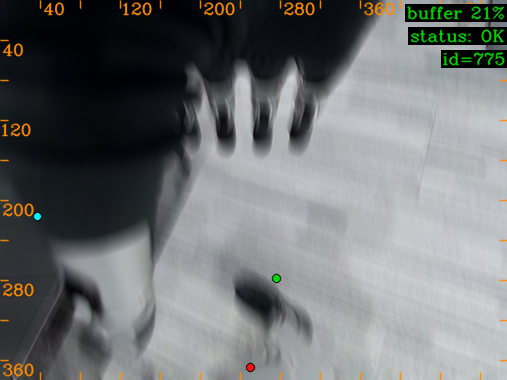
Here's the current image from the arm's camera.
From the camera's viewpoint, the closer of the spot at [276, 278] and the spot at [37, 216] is the spot at [37, 216].
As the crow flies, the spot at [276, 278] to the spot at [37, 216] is 21.8 in.
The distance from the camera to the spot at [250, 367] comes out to 8.8 in.
